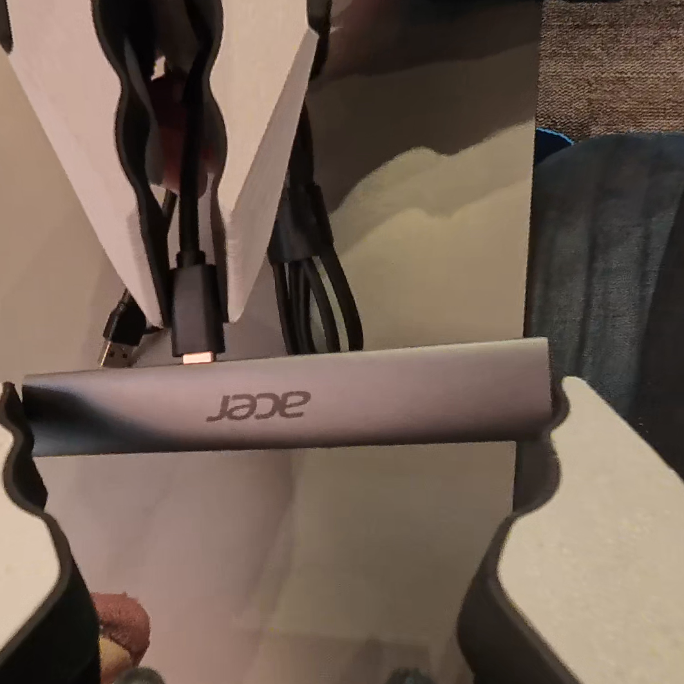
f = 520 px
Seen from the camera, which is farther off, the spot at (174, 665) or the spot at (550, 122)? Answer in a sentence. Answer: Of the two, the spot at (174, 665) and the spot at (550, 122), the farther is the spot at (550, 122).
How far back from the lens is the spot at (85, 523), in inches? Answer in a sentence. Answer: The image puts the spot at (85, 523) at a depth of 7.6 in.
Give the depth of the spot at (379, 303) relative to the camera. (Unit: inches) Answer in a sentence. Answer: From the look of it, the spot at (379, 303) is 8.9 in from the camera.
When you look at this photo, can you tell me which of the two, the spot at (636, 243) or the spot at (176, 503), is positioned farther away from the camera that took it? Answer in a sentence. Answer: Measured from the camera, the farther of the spot at (636, 243) and the spot at (176, 503) is the spot at (636, 243).
